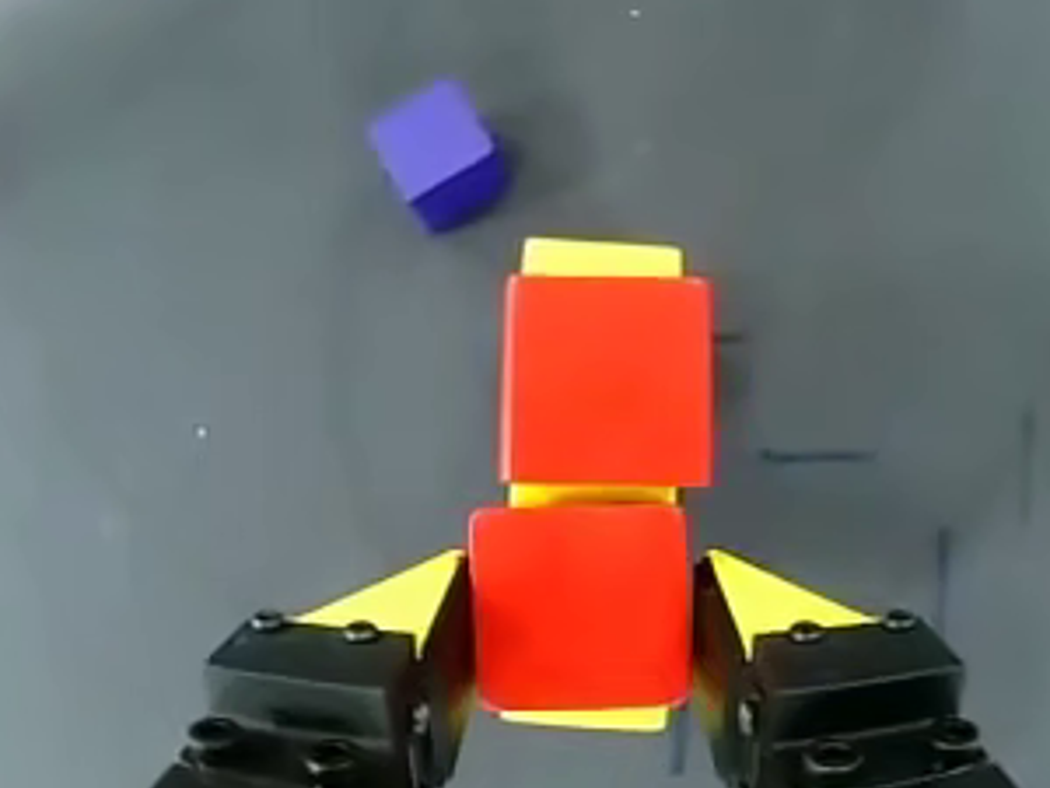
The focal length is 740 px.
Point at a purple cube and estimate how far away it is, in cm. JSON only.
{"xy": [442, 159], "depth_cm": 20.7}
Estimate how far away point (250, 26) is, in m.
0.252
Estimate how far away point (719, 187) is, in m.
0.237
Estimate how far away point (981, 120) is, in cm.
24.5
